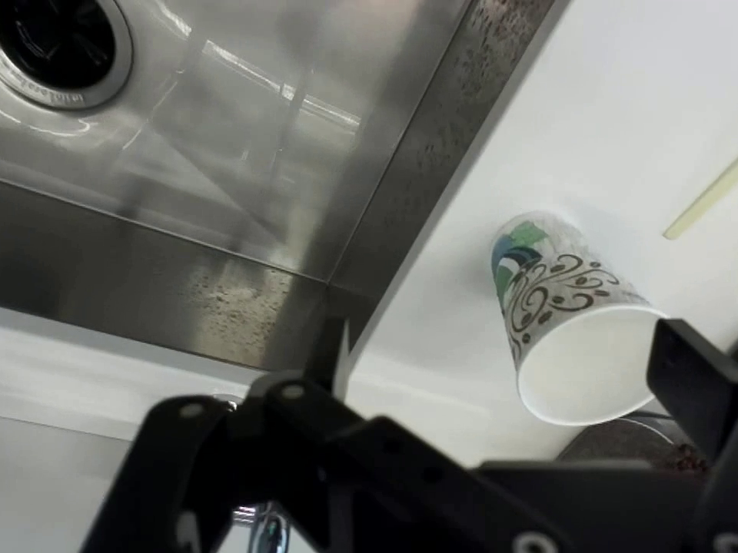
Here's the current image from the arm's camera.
Looking at this photo, what's the depth of the spot at pixel [689, 328]? Reply in plain English.

Approximately 14.4 cm.

How far is the spot at pixel [101, 140] from me, looking through this camera? Reply in plain English.

50.1 cm or so.

Give the depth of the spot at pixel [667, 224] relative to the camera. Reply in plain English.

37.2 cm or so.

